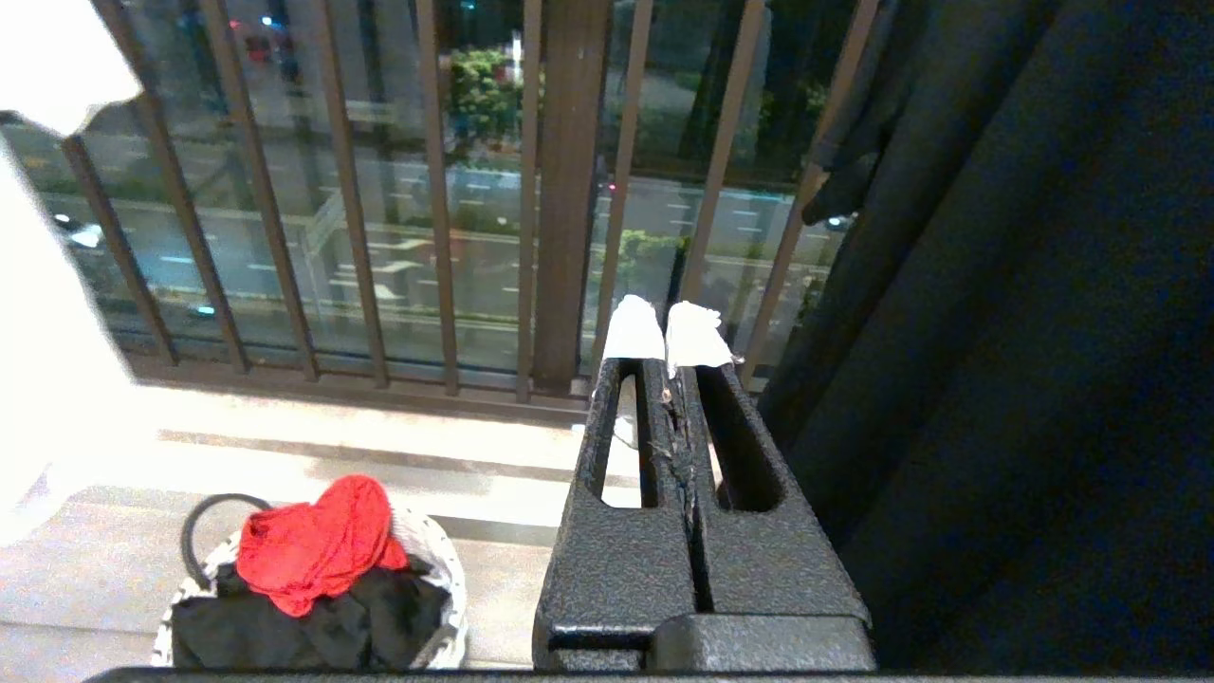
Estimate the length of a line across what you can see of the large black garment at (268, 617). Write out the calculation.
True size ≈ 34.0 cm
Endpoints: (172, 616), (440, 619)
Size in pixels = √((440 - 172)² + (619 - 616)²) = 268 px
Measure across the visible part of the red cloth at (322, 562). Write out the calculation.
True size ≈ 13.9 cm
Endpoints: (299, 503), (336, 595)
Size in pixels = √((336 - 299)² + (595 - 503)²) = 99 px
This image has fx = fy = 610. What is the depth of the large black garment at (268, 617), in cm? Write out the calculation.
Depth = focal length · true size / size in pixels = 610 · 34.0 / 268 = 77.4 cm
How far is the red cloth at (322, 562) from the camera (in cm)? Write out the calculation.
Depth = focal length · true size / size in pixels = 610 · 13.9 / 99 = 85.6 cm
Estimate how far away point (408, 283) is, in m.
1.06
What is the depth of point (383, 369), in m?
1.16
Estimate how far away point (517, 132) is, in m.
0.86
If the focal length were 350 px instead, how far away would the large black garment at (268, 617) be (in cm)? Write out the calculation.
Depth = focal length · true size / size in pixels = 350 · 34.0 / 268 = 44.4 cm
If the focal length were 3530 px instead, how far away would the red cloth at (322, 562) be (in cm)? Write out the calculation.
Depth = focal length · true size / size in pixels = 3530 · 13.9 / 99 = 495.6 cm
